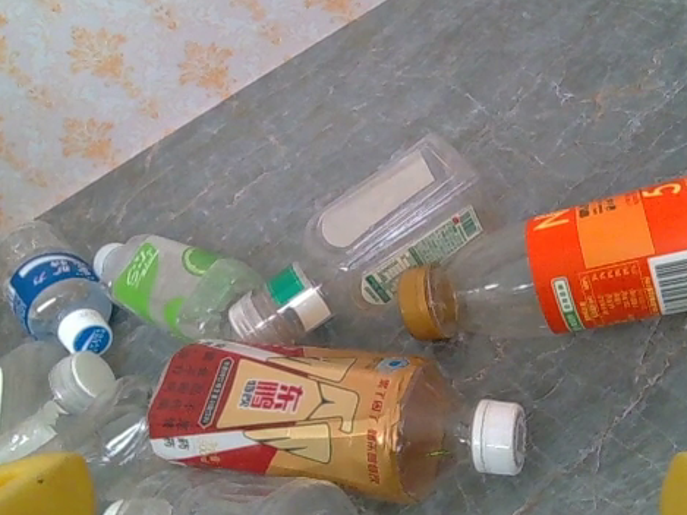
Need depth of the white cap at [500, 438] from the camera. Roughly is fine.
23 centimetres
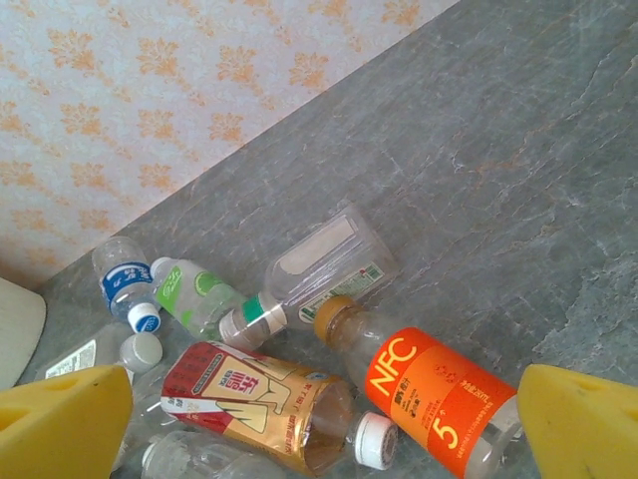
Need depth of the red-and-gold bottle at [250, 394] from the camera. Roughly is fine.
27 centimetres
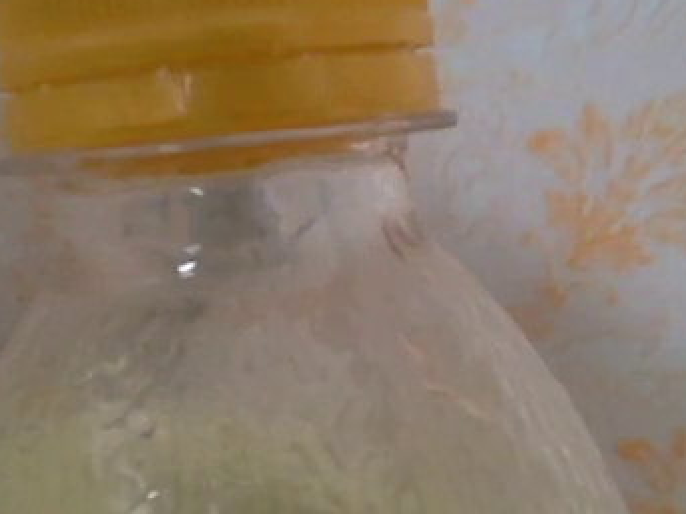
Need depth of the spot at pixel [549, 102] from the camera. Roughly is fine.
23 centimetres
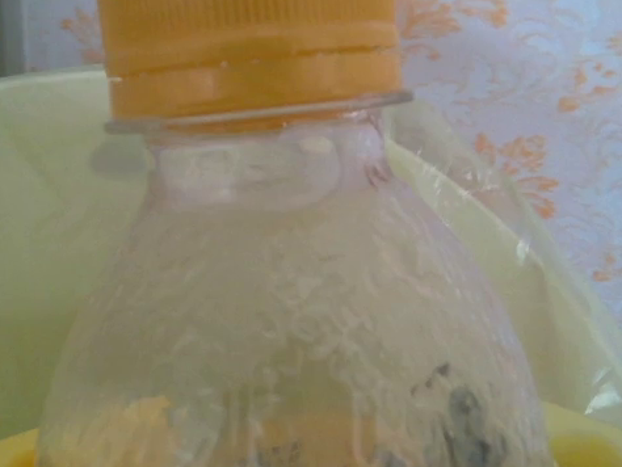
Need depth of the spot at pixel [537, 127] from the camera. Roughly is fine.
22 centimetres
